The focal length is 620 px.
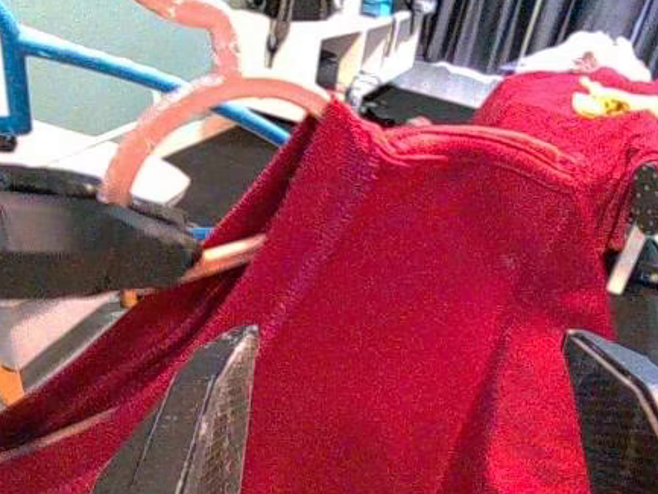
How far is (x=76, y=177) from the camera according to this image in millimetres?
169

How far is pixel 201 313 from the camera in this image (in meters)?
0.18

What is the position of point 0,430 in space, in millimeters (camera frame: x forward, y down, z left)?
(181, 54, 97)

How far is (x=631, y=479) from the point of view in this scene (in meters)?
0.08

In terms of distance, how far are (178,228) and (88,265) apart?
23 mm

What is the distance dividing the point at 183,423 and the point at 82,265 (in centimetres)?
8.3

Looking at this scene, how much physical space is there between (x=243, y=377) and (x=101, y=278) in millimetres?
71

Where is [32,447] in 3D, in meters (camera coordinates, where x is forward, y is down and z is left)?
(0.179, 0.059, 0.086)

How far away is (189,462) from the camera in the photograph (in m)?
0.07

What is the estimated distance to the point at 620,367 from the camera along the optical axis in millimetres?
89

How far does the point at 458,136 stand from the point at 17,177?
0.382 feet

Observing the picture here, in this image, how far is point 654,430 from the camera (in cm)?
7.7

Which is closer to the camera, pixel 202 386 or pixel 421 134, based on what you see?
pixel 202 386

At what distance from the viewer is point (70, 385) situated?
184 millimetres

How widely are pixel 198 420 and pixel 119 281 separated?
0.09 meters

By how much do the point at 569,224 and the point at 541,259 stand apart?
13 mm

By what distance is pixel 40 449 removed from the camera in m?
0.18

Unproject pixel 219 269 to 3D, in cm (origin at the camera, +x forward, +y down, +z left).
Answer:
(17.1, 0.6, 3.0)

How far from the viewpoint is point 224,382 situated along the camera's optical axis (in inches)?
3.58
